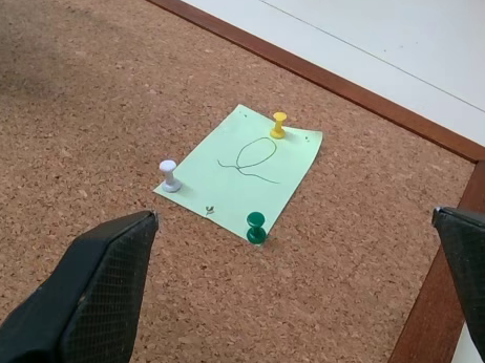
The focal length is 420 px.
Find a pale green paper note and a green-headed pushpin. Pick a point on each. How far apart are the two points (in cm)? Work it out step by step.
Pale green paper note: at (224, 193), depth ≈ 17.5 cm
Green-headed pushpin: at (256, 235), depth ≈ 16.0 cm
Gap across the image ≈ 2.1 cm
Depth gap = 17.5 - 16.0 = 1.5 cm
Distance = √(gap across the image² + depth gap²) = √(2.1² + 1.5²) = 2.6 cm
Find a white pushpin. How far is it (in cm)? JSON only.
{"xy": [170, 185], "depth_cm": 17.0}
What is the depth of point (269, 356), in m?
0.13
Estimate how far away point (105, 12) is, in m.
0.27
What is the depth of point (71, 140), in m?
0.18
